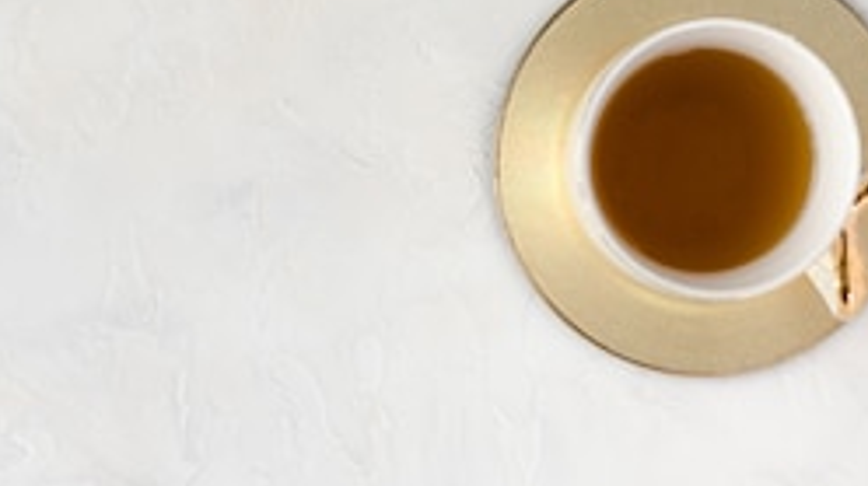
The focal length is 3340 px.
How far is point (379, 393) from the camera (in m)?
1.026
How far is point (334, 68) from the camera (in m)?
1.021
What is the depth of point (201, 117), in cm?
102.2
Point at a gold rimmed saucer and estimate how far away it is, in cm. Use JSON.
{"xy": [551, 138], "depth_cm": 101.2}
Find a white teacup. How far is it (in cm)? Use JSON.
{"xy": [736, 159], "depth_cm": 99.8}
